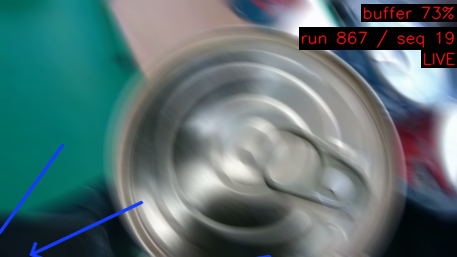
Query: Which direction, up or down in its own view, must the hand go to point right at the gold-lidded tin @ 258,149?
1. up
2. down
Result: 1
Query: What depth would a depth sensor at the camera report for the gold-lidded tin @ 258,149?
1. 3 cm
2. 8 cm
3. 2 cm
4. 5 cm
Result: 2
